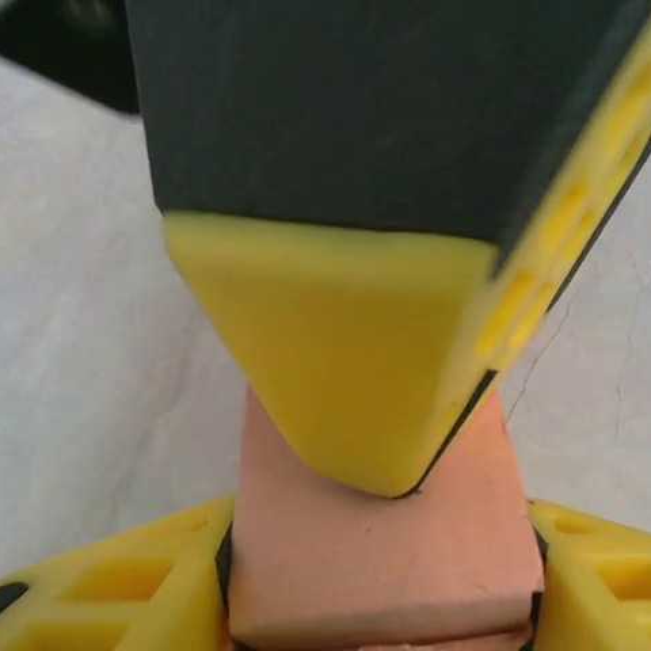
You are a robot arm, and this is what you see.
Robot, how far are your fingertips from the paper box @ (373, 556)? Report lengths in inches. About 0.9 inches.
